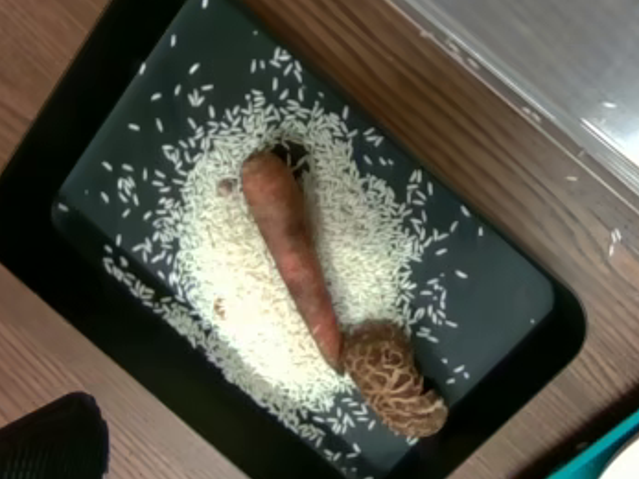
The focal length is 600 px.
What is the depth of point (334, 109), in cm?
30.7
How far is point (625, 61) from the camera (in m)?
0.28
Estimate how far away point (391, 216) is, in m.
0.31
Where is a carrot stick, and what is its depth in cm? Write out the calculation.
Location: (273, 196)
Endpoints: (254, 154), (342, 345)
Size in the image = sqrt((342 - 254)^2 + (345 - 154)^2) = 210 px
Actual size: about 11.0 cm
Depth = focal length * actual size / size in the image = 600 * 11.0 / 210 = 31.4 cm
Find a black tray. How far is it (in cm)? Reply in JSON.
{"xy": [52, 229], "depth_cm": 34.6}
